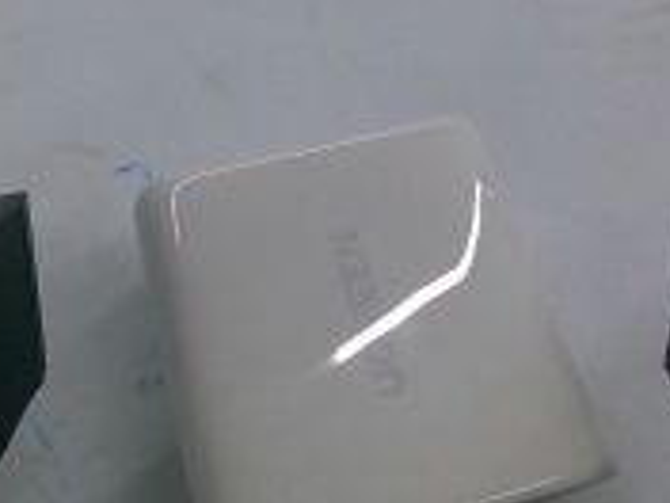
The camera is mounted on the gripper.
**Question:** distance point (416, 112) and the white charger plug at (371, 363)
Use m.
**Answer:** ~0.056 meters.

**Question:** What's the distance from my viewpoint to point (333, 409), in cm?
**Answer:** ~9.2 centimeters.

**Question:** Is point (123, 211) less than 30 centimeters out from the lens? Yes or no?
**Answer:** Yes.

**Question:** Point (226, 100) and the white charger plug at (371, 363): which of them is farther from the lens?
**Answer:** Point (226, 100).

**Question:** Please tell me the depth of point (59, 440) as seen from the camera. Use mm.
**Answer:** ~108 millimeters.

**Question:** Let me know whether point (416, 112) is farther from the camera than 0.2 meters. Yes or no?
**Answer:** No.

